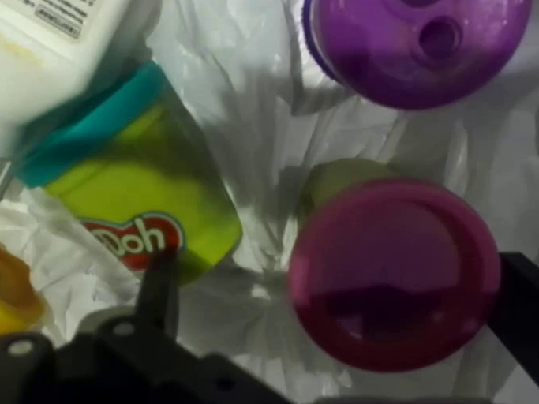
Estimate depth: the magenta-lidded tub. 14.8 centimetres.
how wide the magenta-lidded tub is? 5.2 centimetres.
